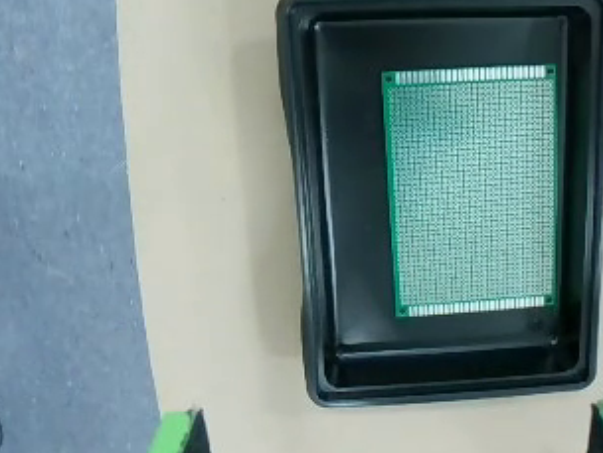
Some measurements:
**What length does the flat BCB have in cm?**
Approx. 11.8 cm.

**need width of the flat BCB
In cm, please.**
Approx. 8.1 cm.

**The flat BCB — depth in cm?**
Approx. 33.0 cm.

